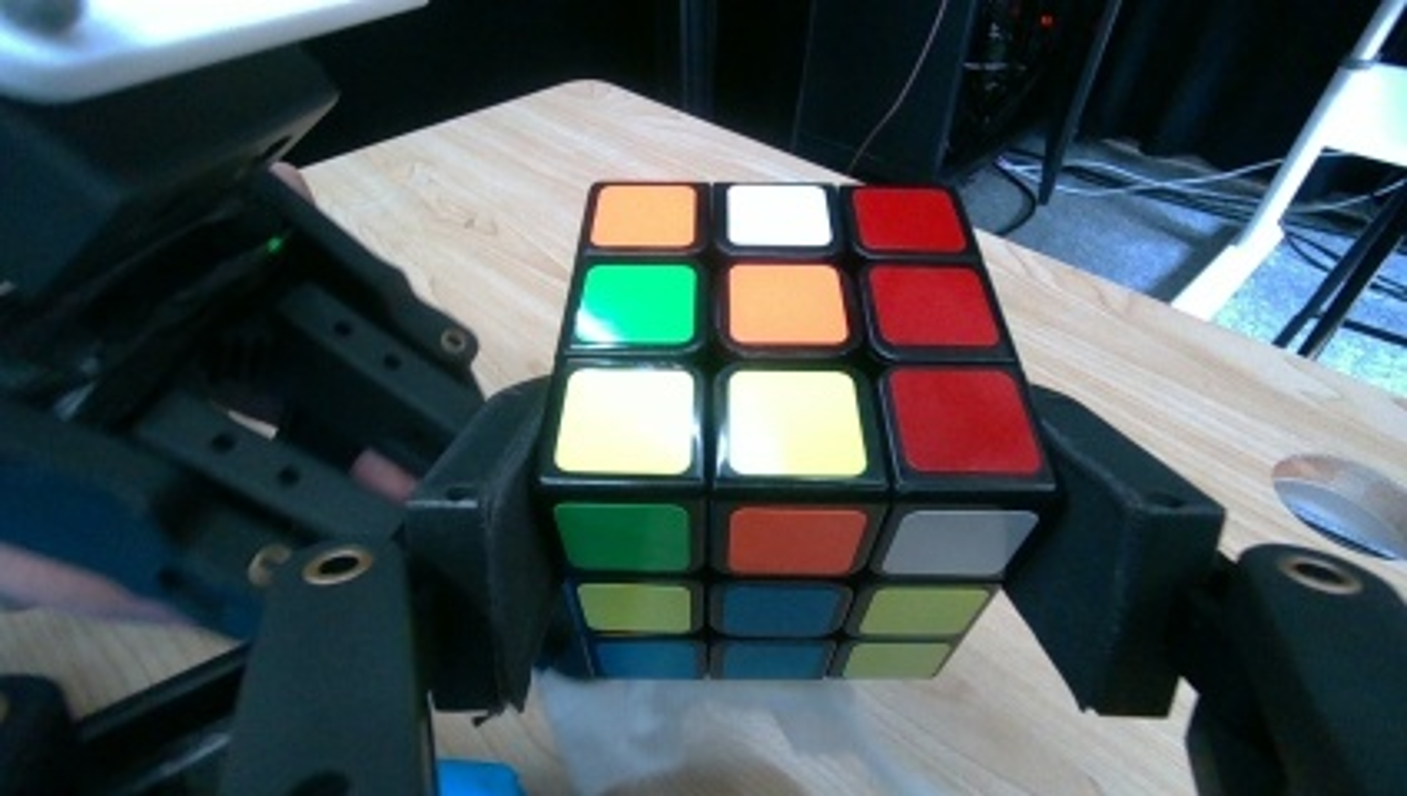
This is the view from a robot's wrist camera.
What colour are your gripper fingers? Black.
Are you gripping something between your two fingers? Yes, there is something held between my fingers.
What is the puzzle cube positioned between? The puzzle cube is between the two black gripper fingers.
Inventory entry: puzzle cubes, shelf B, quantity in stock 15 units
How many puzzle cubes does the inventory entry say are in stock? The entry says 15 units are in stock.
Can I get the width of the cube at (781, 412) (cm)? 5.1 centimeters
